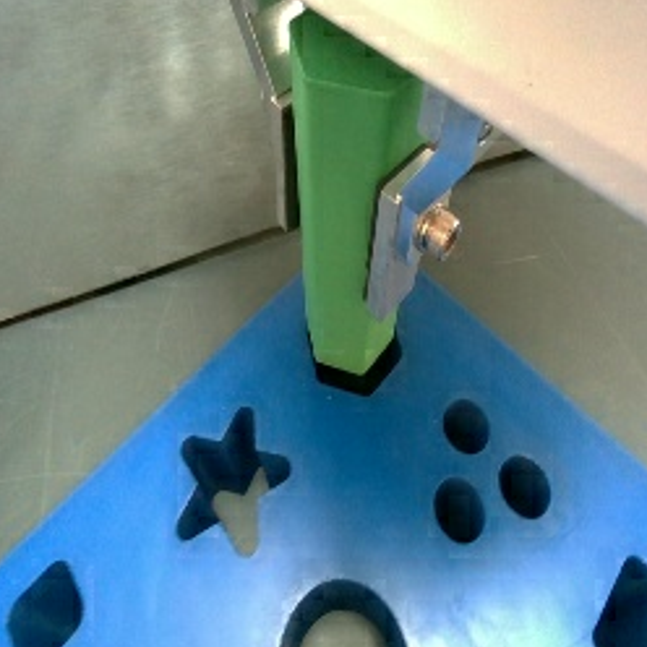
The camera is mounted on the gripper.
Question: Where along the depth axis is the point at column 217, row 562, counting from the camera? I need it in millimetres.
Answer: 144

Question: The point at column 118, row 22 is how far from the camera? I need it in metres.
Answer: 0.245

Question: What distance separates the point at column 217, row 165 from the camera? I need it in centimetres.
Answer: 26.8

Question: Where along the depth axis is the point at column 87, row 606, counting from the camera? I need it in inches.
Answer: 5.5

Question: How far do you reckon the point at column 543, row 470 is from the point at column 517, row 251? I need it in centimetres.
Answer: 14.8

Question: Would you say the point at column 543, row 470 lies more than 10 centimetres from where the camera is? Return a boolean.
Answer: True

